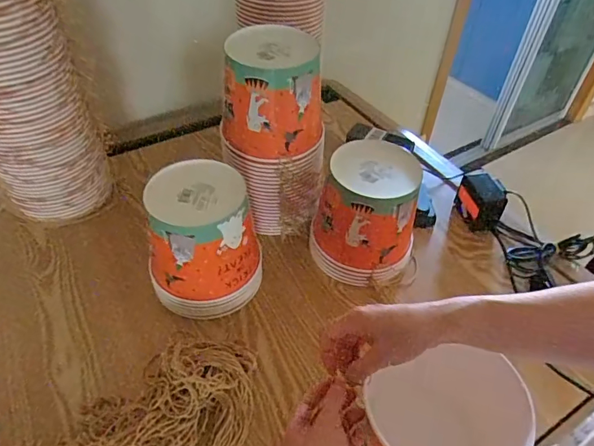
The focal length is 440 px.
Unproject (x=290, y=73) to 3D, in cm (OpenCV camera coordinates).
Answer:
(-0.8, -19.0, 56.3)

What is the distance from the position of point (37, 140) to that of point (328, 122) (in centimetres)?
58.5

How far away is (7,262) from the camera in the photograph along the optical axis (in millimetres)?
700

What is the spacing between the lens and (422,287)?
688mm

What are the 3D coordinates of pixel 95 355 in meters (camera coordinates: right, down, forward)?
(-0.271, 0.177, 0.593)

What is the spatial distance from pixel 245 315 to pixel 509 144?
2.121 metres

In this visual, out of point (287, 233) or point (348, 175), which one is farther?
point (287, 233)

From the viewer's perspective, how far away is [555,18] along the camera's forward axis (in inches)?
74.62

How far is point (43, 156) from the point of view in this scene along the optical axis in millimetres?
669

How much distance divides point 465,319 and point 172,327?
0.402m

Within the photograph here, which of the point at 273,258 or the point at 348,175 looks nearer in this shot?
the point at 348,175

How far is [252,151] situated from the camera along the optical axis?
25.39 inches

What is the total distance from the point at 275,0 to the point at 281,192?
0.524 meters

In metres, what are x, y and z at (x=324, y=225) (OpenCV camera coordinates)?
(0.040, 0.004, 0.652)

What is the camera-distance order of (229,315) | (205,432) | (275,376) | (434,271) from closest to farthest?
1. (205,432)
2. (275,376)
3. (229,315)
4. (434,271)

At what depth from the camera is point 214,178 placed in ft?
1.945

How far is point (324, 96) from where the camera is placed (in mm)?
1042

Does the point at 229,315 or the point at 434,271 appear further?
the point at 434,271

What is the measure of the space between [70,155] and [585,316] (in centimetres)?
71.4

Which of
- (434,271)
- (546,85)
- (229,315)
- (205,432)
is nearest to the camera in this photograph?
(205,432)

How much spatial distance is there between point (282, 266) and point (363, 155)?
219 mm

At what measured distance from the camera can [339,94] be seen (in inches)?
41.77

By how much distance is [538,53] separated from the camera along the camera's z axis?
1.958 m
